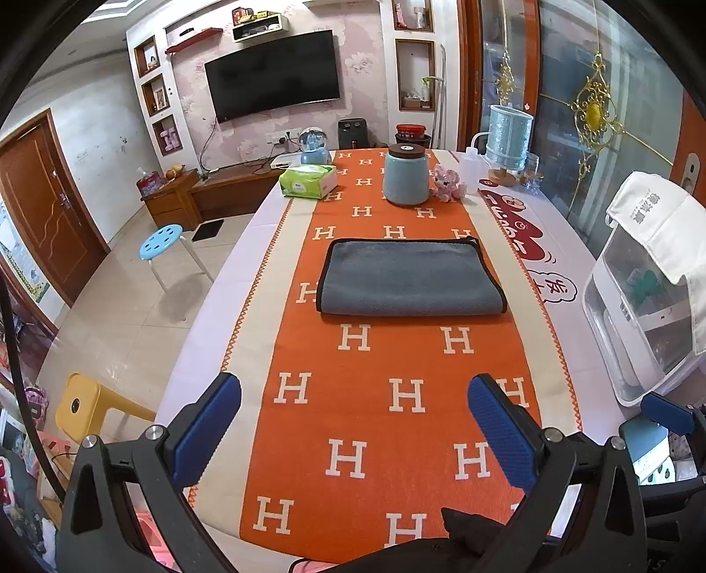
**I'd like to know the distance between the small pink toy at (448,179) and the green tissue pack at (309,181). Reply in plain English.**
The Euclidean distance from the small pink toy at (448,179) to the green tissue pack at (309,181) measures 0.360 m.

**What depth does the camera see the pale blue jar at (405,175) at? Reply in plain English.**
The pale blue jar at (405,175) sits 0.579 m from the camera.

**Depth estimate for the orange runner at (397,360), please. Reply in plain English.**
The orange runner at (397,360) is at a depth of 0.367 m.

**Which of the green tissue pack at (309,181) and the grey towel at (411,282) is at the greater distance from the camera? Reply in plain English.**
Of the green tissue pack at (309,181) and the grey towel at (411,282), the more remote from the camera is the green tissue pack.

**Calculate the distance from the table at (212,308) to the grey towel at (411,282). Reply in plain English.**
The vector from the table at (212,308) to the grey towel at (411,282) has a length of 0.365 m.

